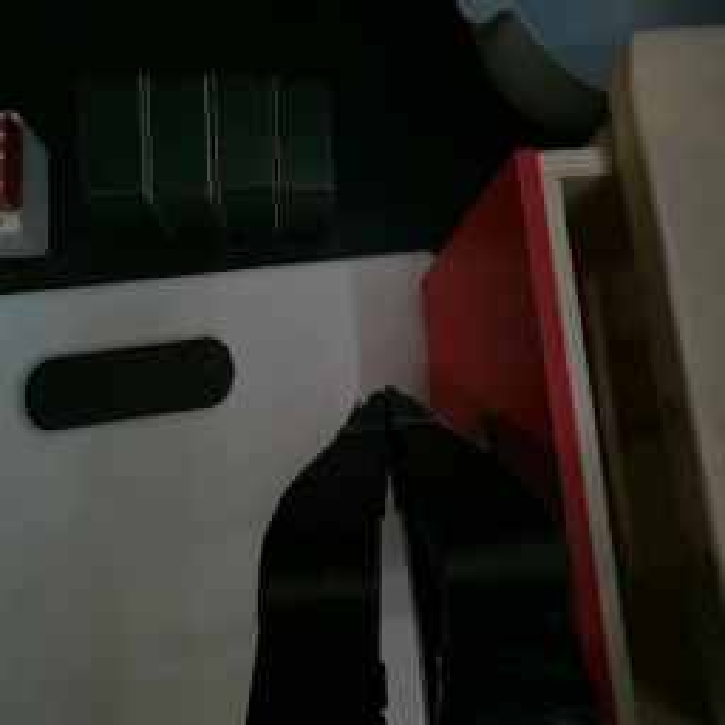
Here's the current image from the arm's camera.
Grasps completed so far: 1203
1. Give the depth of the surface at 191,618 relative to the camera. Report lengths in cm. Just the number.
17.2
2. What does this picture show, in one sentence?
It shows a black gripper above a white board, beside a partly open wooden drawer with a red front.
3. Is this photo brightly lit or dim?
The photo is dim, with much of the scene in shadow.
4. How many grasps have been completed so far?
So far, 1203 grasps have been completed.
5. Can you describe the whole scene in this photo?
A black two-fingered gripper reaches in from the bottom over a white board with a dark rounded slot. To the right is a pale wooden unit with a red-fronted drawer pulled partly open. Behind the board, a dark green block with pale lines and part of a bluish-grey container sit on a black surface.
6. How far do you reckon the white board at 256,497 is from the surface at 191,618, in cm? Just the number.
4.2
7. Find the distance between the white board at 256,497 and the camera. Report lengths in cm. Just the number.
18.1
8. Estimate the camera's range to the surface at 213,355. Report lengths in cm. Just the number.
18.5
